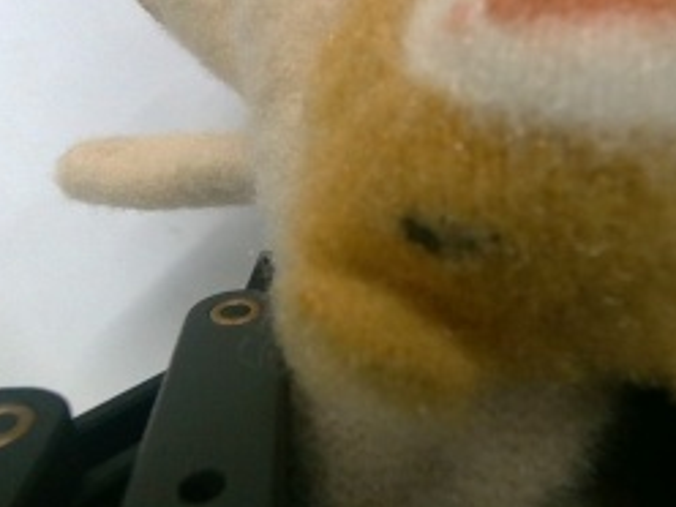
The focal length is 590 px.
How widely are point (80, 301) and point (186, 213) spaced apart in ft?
0.12

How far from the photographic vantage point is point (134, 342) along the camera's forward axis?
0.17 m

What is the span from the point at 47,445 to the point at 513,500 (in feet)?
0.17

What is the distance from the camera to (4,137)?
0.18 m

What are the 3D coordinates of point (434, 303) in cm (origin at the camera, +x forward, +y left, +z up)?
(6.0, -1.0, -0.5)

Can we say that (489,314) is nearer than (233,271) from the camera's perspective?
Yes

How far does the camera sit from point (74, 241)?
17.4 cm

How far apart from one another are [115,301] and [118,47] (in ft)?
0.26

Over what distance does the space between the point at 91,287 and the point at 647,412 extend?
0.15m

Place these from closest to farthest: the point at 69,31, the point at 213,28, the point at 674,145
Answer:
the point at 674,145
the point at 213,28
the point at 69,31

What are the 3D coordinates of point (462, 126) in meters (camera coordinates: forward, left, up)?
(0.052, -0.011, 0.011)

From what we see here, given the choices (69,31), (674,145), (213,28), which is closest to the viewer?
(674,145)

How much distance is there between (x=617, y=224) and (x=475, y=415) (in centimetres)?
2.7

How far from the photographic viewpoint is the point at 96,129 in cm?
18.2

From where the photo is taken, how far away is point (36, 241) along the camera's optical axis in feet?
0.58

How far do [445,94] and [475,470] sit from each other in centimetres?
4.3

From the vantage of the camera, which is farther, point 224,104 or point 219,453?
point 224,104

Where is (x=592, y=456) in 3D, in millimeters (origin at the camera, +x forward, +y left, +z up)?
(68, -30, -24)

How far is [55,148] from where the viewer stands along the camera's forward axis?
0.597 ft

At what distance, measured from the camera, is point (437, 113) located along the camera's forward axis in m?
0.05

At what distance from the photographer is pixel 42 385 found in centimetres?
16.6

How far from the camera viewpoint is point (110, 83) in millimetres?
185

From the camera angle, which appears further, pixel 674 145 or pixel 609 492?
pixel 609 492
